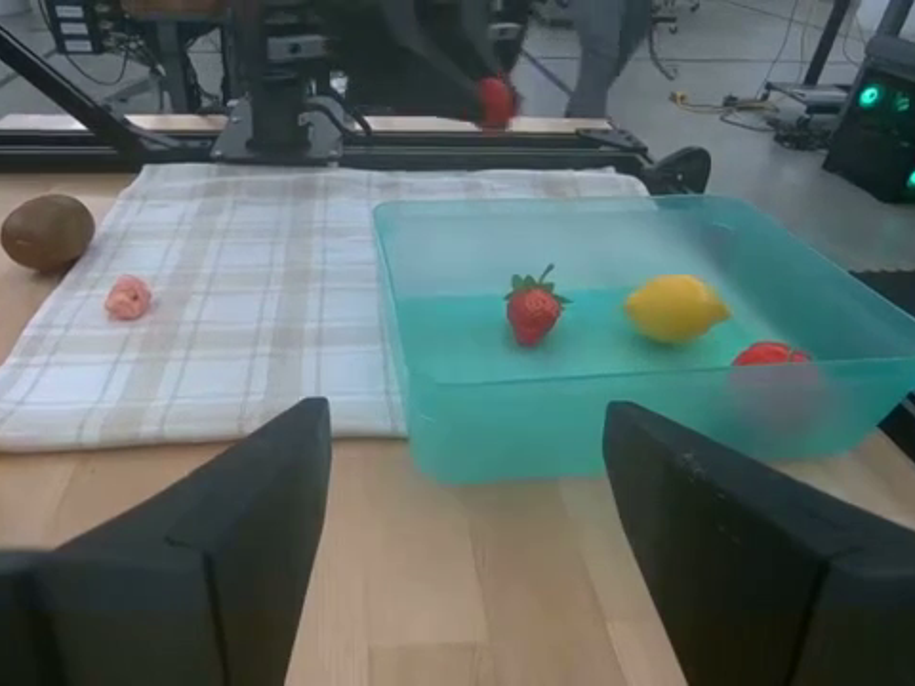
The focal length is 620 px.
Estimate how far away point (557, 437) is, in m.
0.280
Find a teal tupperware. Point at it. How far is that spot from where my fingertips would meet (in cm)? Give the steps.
Where the fingertips would meet: at (463, 445), depth ≈ 10.9 cm
Teal tupperware: at (506, 401), depth ≈ 25.9 cm
Forward = object depth - fingertip depth = 25.9 - 10.9 = 15.0 cm
Right of the fingertips ≈ 3.2 cm
Down from the fingertips ≈ 0.7 cm
Distance = sqrt(forward^2 + right^2 + down^2) = sqrt(15.0^2 + 3.2^2 + 0.7^2) = 15.4 cm
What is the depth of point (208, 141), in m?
0.629
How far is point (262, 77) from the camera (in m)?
0.566
